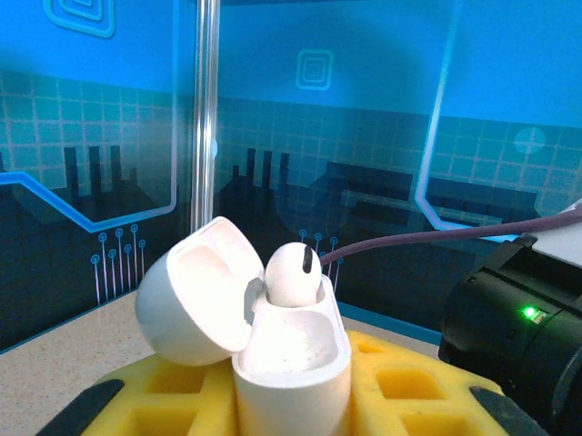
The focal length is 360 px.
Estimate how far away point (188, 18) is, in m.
0.74
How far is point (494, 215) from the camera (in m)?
0.62
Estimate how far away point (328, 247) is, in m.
0.77
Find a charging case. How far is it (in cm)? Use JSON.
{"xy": [205, 312], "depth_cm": 5.7}
